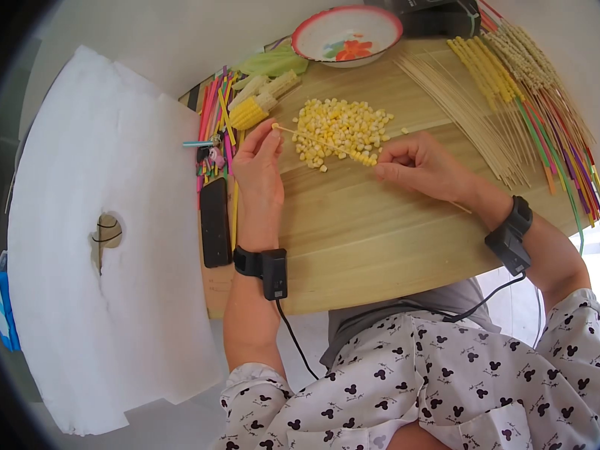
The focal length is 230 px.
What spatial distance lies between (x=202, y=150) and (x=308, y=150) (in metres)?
0.233

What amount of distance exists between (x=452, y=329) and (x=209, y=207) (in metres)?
0.457

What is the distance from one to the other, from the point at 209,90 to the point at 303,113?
306 mm

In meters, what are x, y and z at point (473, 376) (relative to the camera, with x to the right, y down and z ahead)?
(0.181, 0.169, 0.154)

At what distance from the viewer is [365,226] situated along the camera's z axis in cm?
31.7

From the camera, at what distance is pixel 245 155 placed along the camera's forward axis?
0.316 metres

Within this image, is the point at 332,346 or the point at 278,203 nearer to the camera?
the point at 278,203

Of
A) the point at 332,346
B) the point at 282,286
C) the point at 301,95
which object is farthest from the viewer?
the point at 332,346

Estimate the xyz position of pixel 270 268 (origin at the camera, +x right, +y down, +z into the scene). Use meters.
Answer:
(-0.037, 0.054, 0.281)

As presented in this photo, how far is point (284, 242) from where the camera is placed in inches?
14.62

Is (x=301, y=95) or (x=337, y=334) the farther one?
(x=337, y=334)

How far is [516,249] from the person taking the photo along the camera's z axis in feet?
0.534

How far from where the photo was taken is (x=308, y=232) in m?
0.353

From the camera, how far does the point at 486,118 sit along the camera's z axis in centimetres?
24.4

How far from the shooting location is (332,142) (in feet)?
1.103

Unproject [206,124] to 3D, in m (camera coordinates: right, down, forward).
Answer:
(-0.220, -0.225, 0.458)

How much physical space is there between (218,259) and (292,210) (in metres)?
0.167

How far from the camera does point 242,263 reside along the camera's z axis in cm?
30.7

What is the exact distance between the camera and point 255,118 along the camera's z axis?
1.261 ft

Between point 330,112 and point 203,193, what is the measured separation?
0.289 m

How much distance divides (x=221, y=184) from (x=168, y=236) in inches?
5.65

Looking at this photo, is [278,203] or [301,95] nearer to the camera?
[278,203]

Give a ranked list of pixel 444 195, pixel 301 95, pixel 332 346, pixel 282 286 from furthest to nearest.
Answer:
pixel 332 346 > pixel 301 95 > pixel 282 286 > pixel 444 195
